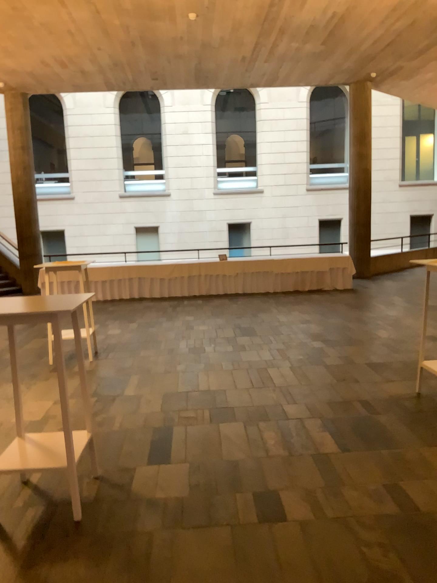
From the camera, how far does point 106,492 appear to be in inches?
114

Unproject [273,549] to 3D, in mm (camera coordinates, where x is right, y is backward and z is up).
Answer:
(268, -2348, -1269)

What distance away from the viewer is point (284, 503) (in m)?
2.71

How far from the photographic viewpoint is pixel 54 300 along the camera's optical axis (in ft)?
8.97

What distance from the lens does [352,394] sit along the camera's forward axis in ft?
13.9

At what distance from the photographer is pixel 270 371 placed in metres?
4.95

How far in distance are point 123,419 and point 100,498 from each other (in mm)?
1175

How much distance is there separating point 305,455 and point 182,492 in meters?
0.87

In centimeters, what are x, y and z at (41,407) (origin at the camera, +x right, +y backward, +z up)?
(-154, -424, -107)

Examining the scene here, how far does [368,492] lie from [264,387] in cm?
184

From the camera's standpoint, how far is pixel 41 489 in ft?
9.57

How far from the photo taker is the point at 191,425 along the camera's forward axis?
3.81 m

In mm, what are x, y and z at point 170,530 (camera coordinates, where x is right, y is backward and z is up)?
(-242, -2521, -1269)

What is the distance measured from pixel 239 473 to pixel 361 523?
83cm

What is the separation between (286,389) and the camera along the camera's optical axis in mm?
4457

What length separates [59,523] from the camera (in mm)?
2633
